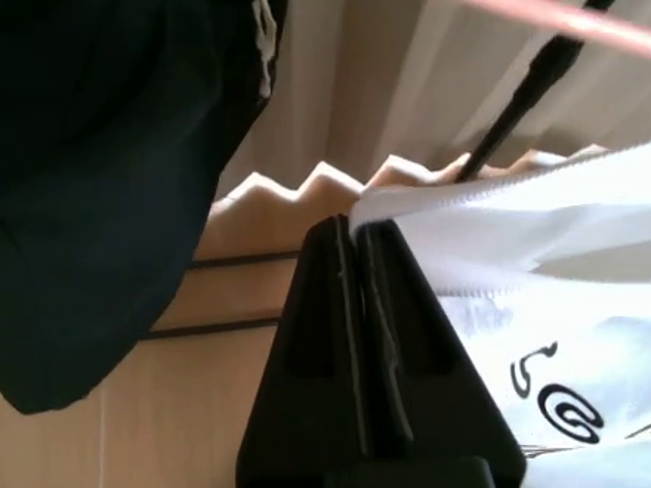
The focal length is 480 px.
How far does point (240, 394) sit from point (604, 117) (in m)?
1.078

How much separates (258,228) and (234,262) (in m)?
0.112

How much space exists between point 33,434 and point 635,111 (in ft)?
5.121

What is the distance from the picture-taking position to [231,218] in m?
1.264

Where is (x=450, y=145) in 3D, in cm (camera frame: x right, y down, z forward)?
(31.3, -24.8, 122.0)

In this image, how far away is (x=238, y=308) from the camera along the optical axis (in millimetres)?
1168

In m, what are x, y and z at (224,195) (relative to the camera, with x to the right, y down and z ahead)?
(-0.273, -0.128, 1.280)

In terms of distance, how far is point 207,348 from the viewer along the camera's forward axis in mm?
1128

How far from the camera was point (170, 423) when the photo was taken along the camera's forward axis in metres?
1.060

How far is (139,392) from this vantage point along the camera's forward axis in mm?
1080

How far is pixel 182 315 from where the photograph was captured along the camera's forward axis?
3.776 ft

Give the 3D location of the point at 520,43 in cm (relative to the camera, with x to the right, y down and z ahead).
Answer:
(36.3, -37.6, 90.8)

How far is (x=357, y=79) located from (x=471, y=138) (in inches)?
14.17

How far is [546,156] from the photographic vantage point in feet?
4.252

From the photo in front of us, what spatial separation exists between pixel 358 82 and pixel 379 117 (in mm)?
126

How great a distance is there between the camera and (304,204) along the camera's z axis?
4.246ft

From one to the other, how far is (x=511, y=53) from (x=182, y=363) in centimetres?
96.5

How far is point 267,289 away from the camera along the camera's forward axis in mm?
1192
